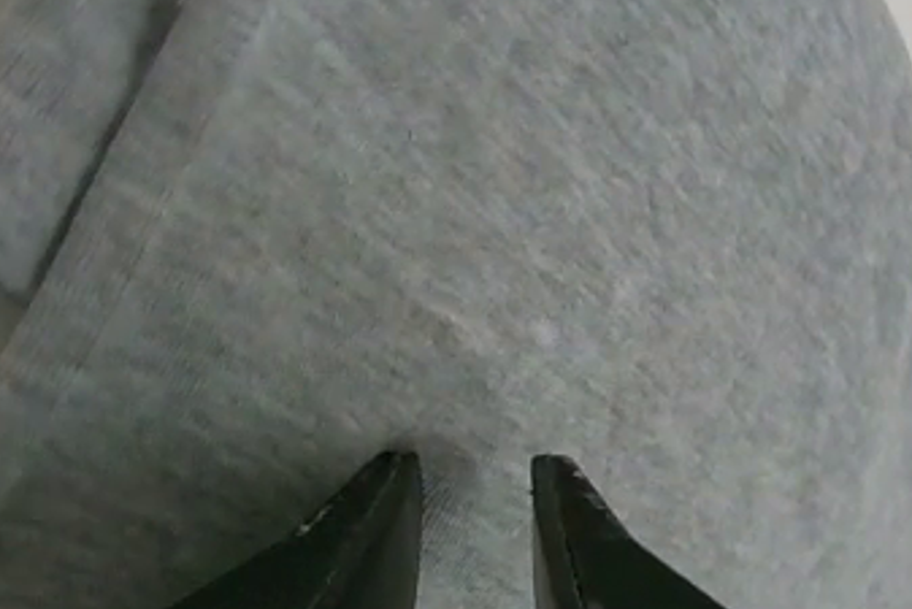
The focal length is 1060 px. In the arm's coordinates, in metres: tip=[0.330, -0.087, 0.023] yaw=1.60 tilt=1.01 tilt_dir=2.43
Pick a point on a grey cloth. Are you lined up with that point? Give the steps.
Grey cloth: pixel (450, 104)
Where the gripper would land, going straight down: (418, 464)
Gap right in the image ≈ 0.008 m
Gap up in the image ≈ 0.052 m
Image right, in the arm's axes = (cos(yaw), sin(yaw)) = (cos(1.60), sin(1.60)) = (-0.029, 1.000)
Image up, in the arm's axes = (-sin(yaw), cos(yaw)) = (-1.000, -0.029)
Move = gap right * image right + gap up * image up = 0.008 * (-0.029, 1.000) + 0.052 * (-1.000, -0.029) = (-0.052, 0.006) m
Goal = tip + move = (0.330, -0.087) + (-0.052, 0.006) = (0.278, -0.081) m
Length of the move = sqrt((-0.052)^2 + 0.006^2) = 0.052 m
Lined up (within 0.02 m)? 0.052 >= 0.02, so no
